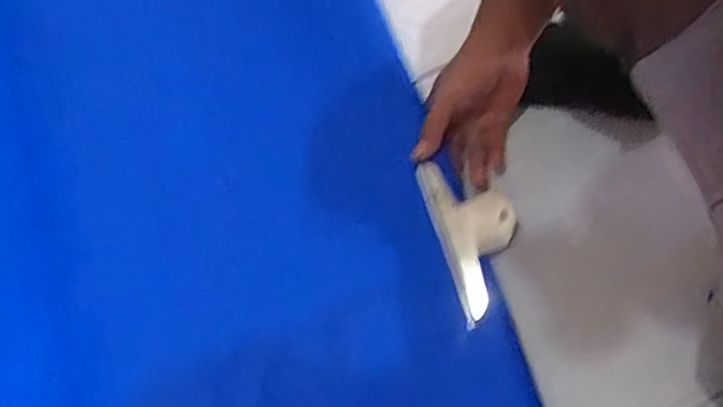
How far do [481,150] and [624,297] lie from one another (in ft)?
0.656

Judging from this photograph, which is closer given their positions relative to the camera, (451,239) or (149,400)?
(451,239)

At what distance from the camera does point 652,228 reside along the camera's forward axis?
625mm

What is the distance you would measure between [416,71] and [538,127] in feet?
0.456

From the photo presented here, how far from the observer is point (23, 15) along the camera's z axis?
0.685 m

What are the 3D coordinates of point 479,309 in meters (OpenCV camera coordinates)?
(0.106, 0.095, 0.572)

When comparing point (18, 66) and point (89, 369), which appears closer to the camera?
point (18, 66)

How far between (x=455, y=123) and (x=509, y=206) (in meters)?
0.091

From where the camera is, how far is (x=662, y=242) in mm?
622

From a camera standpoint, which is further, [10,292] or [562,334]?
[10,292]

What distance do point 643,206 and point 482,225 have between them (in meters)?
0.185

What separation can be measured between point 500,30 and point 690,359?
0.349 m

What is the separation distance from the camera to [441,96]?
1.898ft

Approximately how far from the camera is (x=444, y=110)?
1.884 ft

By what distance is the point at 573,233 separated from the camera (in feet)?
2.051

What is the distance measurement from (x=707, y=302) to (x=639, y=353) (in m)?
0.082

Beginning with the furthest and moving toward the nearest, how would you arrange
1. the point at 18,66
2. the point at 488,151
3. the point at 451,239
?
the point at 18,66 > the point at 488,151 > the point at 451,239

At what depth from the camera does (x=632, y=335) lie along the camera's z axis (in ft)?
1.996

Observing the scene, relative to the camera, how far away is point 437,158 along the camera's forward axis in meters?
0.593

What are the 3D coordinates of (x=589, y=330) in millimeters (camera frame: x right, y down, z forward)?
(218, 121, 611)

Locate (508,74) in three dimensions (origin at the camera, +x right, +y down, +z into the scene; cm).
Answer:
(13.4, -11.7, 58.1)

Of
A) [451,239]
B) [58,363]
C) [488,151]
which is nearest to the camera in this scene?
[451,239]

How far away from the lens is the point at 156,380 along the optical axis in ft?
2.809
